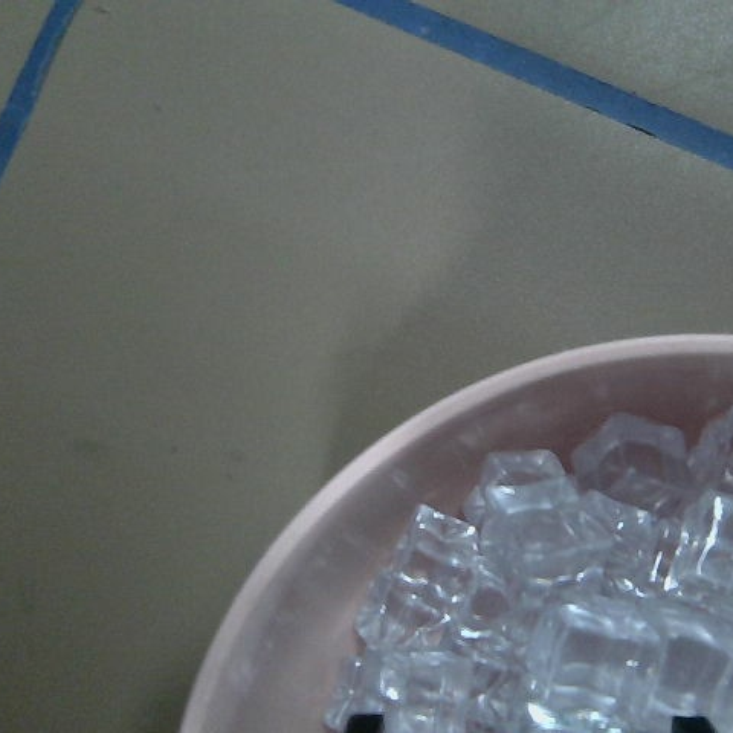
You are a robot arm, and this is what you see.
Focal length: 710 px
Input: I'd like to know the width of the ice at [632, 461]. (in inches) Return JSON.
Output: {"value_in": 1.1}
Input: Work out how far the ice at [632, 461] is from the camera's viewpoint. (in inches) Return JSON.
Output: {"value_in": 7.2}
